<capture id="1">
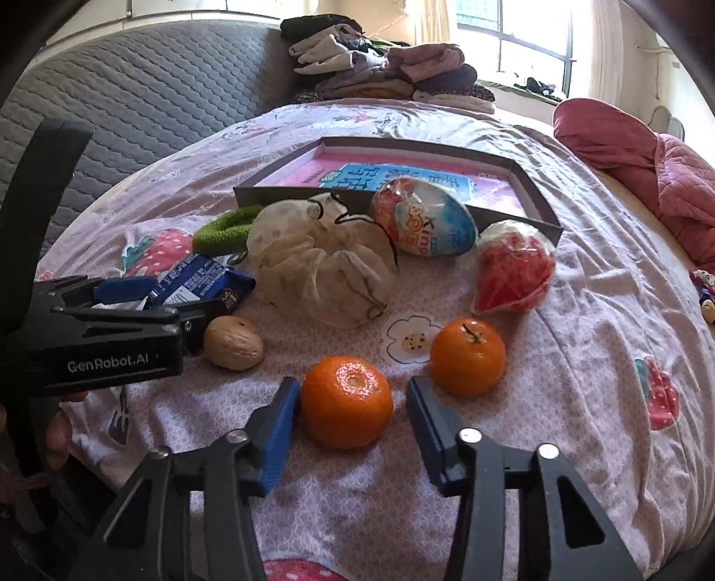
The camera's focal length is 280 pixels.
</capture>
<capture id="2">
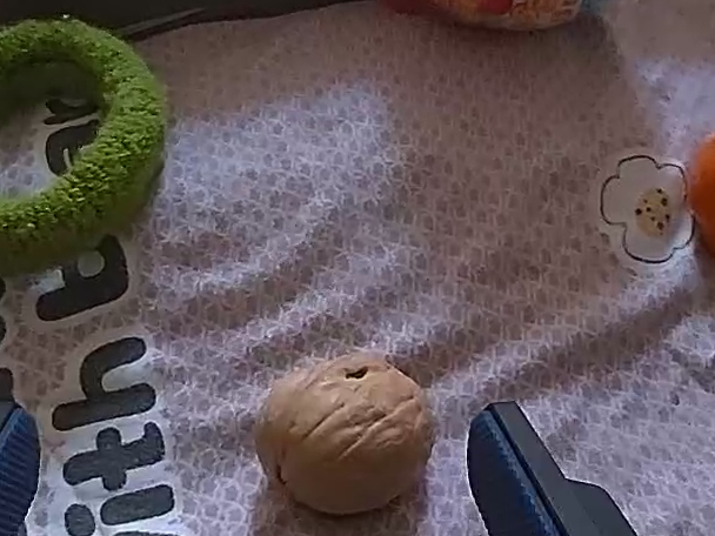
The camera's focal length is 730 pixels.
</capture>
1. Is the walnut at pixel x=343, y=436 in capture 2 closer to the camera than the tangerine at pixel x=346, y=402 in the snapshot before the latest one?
nope
